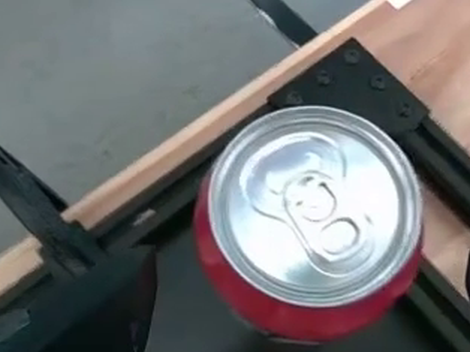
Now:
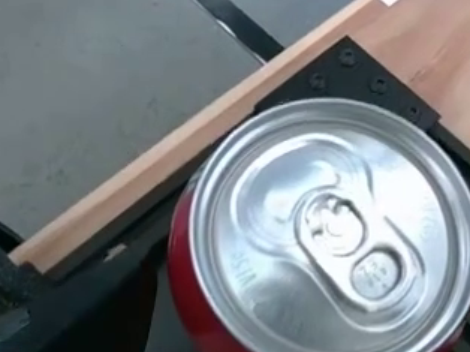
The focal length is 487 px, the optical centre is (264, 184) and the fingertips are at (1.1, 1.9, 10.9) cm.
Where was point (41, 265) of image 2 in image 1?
[86, 223]
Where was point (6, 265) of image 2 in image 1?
[59, 222]
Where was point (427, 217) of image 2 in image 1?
[383, 198]
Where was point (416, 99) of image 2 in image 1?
[410, 96]
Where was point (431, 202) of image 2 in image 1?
[390, 187]
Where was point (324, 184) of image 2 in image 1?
[309, 169]
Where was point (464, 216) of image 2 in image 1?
[411, 198]
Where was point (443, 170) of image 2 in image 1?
[400, 164]
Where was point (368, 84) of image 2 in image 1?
[369, 81]
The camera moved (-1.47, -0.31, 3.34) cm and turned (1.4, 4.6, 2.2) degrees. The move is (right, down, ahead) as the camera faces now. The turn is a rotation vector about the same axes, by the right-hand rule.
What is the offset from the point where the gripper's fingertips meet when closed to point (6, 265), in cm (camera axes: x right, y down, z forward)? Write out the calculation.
Match in image 1: (59, 222)
Lens distortion: small, but there's too little parallax to triangulate reliably
Depth ≈ 17.4 cm
Right of the camera = (x − centre x) × depth ÷ focal length = (6 − 264) × 17.4 ÷ 487 = -9.2 cm
Down from the camera = (y − centre y) × depth ÷ focal length = (265 − 184) × 17.4 ÷ 487 = 2.9 cm
From the fingertips = (right, down, depth) − fingertips = (-9.2, 2.9, 17.4) − (1.1, 1.9, 10.9) = (-10.3, 1.0, 6.5) cm
Would closing now pinch that exact spot? no
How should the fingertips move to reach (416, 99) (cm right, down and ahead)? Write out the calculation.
Match in image 1: (410, 96)
Lens distortion: small
Corrected for the turn = (410, 96) rotated by (-1.4, -4.6, -2.2) degrees = (365, 105)
Parallax in x = 365 − 416 = -51 px
Pixels from centre = 365 − 264 = 101 px
Depth = (focal length × move right − pixels from centre × move ahead) ÷ parallax = (487 × (-1.47) − 101 × 3.34) ÷ (-51) = (-715.89 − 337.34) ÷ (-51) = -1053.23 ÷ (-51) = 20.7 cm
Right of the camera = (x − centre x) × depth ÷ focal length = (416 − 264) × 20.7 ÷ 487 = 6.5 cm
Down from the camera = (y − centre y) × depth ÷ focal length = (99 − 184) × 20.7 ÷ 487 = -3.6 cm
From the fingertips = (right, down, depth) − fingertips = (6.5, -3.6, 20.7) − (1.1, 1.9, 10.9) = (5.4, -5.5, 9.8) cm
Would closing now pinch that exact spot? no
